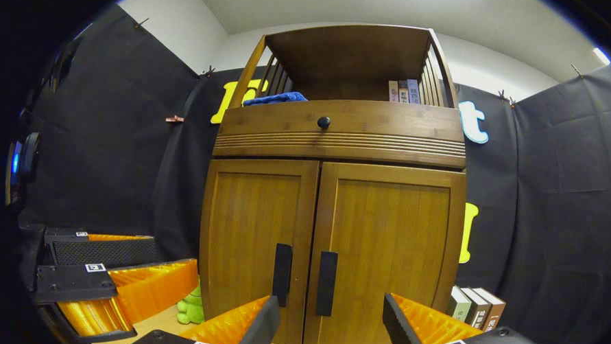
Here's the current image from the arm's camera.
A string stretched from the spot at (362, 58) to the spot at (164, 232) would measure forty-eight inches.
The spot at (236, 130) lies at a distance from the spot at (330, 318) of about twenty inches.
A string stretched from the spot at (463, 310) to the spot at (219, 151) would measure twenty-nine inches.
The estimated depth of the spot at (219, 151) from the camera is twenty inches.
Of the spot at (164, 232) and the spot at (362, 58), the one nearer the lens is the spot at (362, 58).
Seen from the camera, the spot at (236, 130) lies at a depth of twenty inches.
